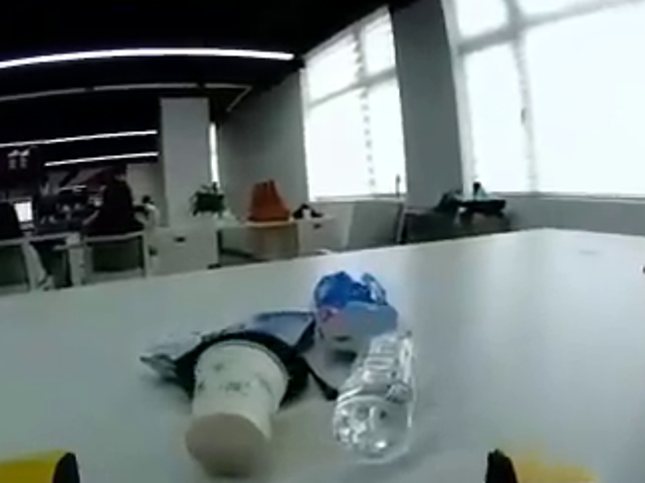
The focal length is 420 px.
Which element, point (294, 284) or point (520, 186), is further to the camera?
point (520, 186)

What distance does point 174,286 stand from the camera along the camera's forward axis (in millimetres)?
920

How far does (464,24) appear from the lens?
9.186ft

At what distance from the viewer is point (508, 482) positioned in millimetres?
83

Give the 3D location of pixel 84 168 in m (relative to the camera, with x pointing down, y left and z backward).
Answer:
(-1.009, 3.146, -4.987)

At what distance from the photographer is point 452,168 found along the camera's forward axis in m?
3.08

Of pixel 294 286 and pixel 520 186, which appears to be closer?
pixel 294 286

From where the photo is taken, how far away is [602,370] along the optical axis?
0.35m

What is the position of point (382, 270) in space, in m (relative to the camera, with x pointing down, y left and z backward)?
(0.066, -0.138, -0.972)

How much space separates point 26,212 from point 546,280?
3.73 m

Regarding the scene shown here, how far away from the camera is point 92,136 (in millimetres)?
4956

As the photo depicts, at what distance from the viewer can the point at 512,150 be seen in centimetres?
262.0

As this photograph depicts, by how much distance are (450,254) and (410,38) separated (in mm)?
2793

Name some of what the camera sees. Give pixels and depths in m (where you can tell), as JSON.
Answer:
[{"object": "clear plastic bottle", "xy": [374, 400]}, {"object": "paper cup", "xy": [234, 402], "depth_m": 0.254}, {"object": "blue packet", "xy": [352, 296], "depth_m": 0.476}]

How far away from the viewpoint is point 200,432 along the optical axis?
0.25 meters

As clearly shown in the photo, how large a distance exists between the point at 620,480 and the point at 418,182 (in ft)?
11.04

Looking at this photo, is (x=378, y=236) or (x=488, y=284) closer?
(x=488, y=284)

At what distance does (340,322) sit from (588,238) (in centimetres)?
129.7
